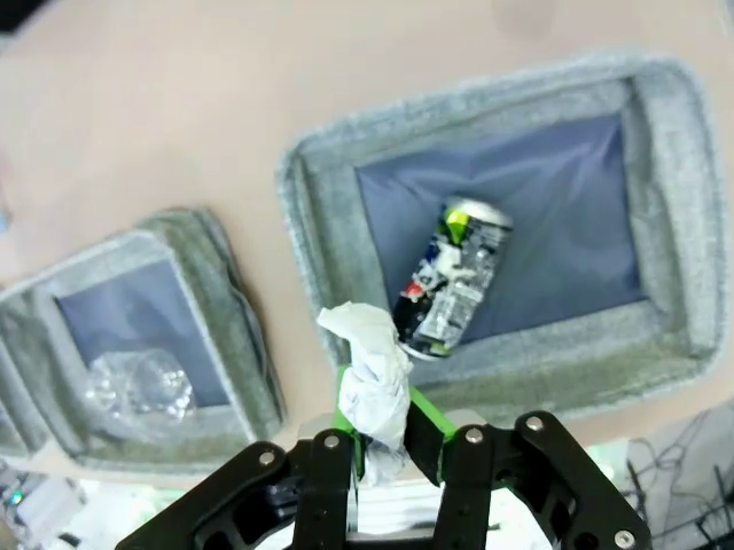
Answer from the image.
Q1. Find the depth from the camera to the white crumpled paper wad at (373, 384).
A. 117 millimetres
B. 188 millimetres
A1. A.

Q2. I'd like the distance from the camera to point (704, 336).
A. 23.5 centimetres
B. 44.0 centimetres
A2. A.

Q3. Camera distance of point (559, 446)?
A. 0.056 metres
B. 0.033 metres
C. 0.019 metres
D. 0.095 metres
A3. D.

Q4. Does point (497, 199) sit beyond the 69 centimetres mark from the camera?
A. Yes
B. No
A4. B.

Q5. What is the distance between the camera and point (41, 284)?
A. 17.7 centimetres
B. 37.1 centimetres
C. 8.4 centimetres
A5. B.

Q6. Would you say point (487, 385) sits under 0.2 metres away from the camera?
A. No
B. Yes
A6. A.

